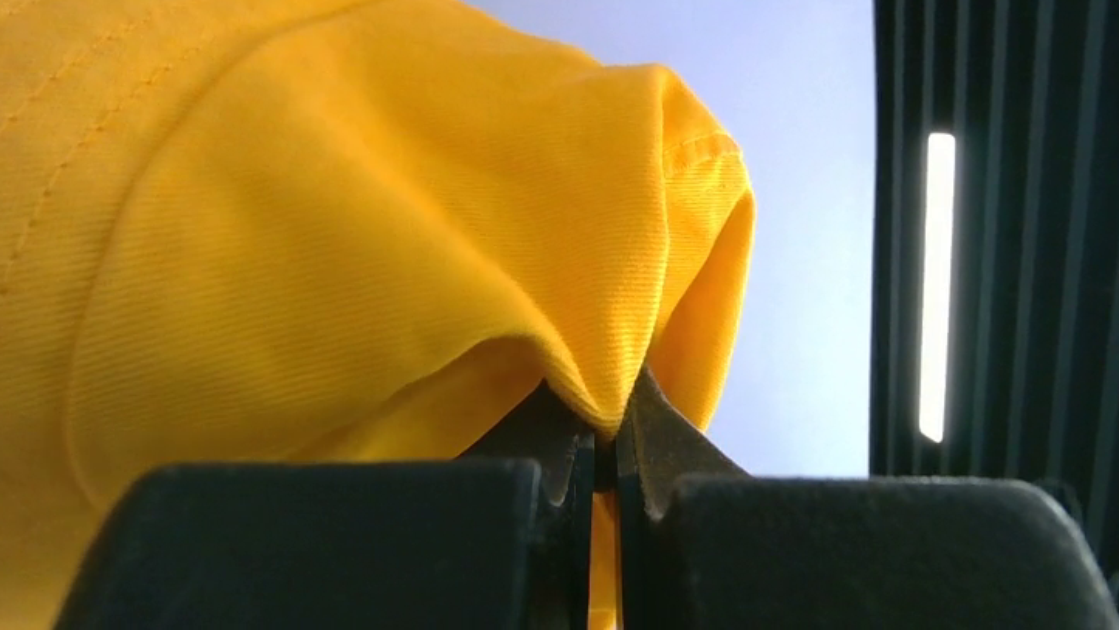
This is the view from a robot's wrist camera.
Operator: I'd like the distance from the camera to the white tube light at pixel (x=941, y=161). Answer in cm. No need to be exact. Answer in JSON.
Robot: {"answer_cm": 211}
